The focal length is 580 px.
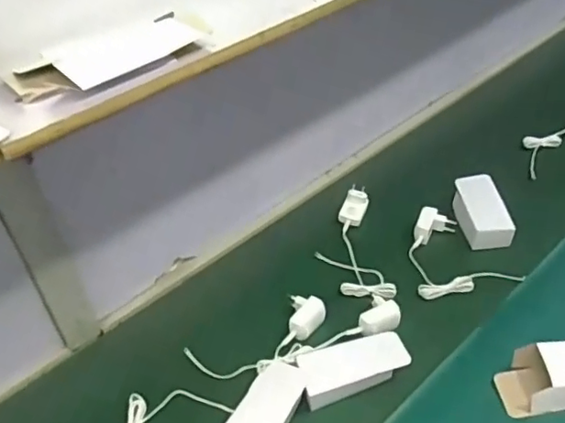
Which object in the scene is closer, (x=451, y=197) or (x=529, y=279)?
(x=529, y=279)

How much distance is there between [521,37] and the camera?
4.717 ft

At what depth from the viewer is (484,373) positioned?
0.781m

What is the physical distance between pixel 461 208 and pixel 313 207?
26.1cm

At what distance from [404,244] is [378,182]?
181mm

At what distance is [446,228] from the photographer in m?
1.006

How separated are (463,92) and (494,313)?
0.660m

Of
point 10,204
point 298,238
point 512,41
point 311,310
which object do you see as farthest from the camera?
point 512,41

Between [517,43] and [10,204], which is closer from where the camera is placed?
[10,204]

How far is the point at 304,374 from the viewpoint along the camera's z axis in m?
0.770

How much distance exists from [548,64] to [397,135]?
451mm

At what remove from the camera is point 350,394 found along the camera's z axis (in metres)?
0.776

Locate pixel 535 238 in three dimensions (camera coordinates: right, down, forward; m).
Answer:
(0.426, 0.046, 0.970)

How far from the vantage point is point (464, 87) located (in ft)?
4.529

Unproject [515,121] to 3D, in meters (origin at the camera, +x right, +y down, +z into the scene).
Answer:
(0.498, -0.193, 1.229)

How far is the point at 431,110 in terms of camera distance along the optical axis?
131.2 centimetres

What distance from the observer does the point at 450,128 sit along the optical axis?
49.42 inches

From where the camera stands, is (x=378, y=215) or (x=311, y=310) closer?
(x=311, y=310)

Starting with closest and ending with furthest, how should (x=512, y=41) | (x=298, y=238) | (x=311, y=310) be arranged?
(x=311, y=310) → (x=298, y=238) → (x=512, y=41)

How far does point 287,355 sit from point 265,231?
10.79 inches

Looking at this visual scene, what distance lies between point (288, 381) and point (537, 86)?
0.940m

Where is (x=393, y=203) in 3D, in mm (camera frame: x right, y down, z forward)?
(201, -14, 1055)

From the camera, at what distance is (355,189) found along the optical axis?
3.415ft
